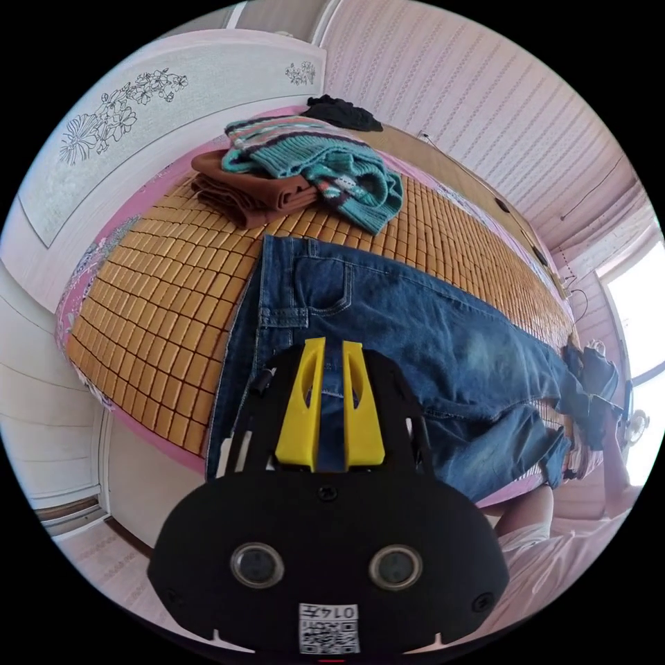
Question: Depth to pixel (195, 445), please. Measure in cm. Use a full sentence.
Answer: From the lens, pixel (195, 445) is about 18.4 cm away.

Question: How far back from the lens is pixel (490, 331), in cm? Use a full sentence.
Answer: Pixel (490, 331) appears at a camera distance of 34.2 cm.

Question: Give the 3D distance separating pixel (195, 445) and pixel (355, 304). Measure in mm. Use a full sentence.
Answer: In the real scene, pixel (195, 445) and pixel (355, 304) are separated by 277 mm, point to point.

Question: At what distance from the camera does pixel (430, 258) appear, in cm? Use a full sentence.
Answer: From the viewpoint of this photo, pixel (430, 258) is 37.5 cm away.

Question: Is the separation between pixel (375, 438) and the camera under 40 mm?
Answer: No.

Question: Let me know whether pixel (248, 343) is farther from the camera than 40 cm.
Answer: No.

